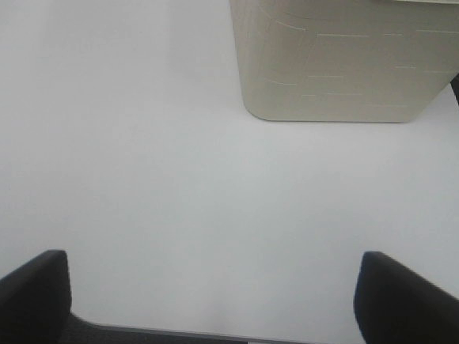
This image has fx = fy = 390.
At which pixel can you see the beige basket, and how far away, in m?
(340, 64), 0.328 m
